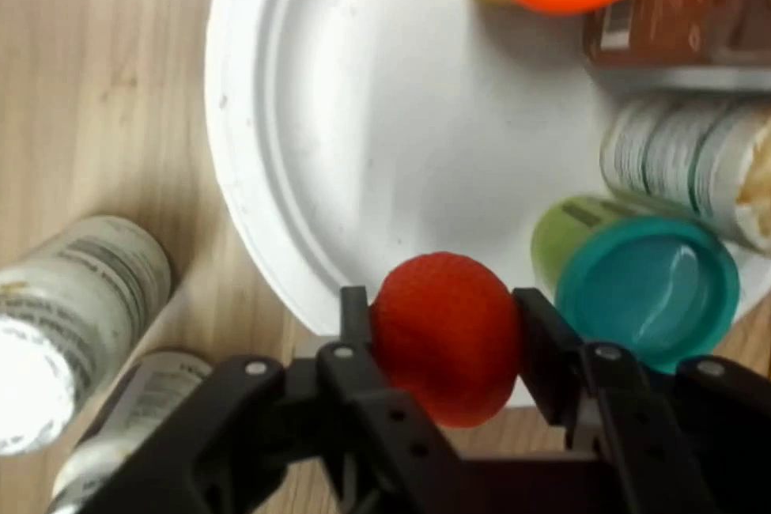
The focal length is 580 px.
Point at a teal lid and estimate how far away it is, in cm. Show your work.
Pixel: (646, 289)
Edges: (575, 252), (731, 322)
Span in pixels = sqrt((731 - 575)**2 + (322 - 252)**2) = 171 px
Physical span ~ 5.0 cm
Depth = focal length * physical span / span in pixels = 580 * 5.0 / 171 = 17.0 cm
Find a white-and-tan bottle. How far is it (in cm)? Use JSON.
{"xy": [705, 167], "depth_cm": 14.9}
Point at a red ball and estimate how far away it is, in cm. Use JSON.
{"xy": [446, 343], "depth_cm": 14.1}
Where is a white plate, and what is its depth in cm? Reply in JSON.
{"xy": [349, 130], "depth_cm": 20.7}
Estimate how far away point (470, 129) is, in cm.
20.9
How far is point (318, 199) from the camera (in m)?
0.211
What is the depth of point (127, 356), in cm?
17.7
